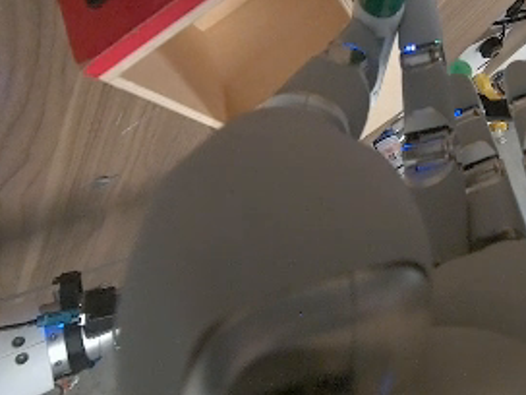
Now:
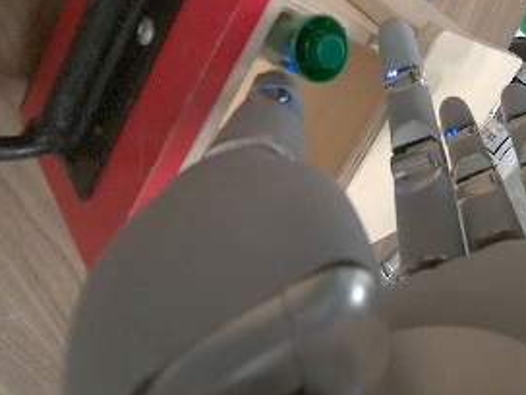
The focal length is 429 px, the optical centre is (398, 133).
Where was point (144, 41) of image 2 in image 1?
out of view
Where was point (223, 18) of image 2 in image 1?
out of view
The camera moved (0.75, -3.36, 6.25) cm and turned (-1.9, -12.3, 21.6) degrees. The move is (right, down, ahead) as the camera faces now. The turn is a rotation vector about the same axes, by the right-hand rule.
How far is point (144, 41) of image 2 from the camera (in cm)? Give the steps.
Same point in image 1: out of view, so can't triangulate
Estimated depth ≈ 13.7 cm
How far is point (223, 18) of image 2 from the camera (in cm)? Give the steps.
Same point in image 1: out of view, so can't triangulate
Estimated depth ≈ 12.3 cm
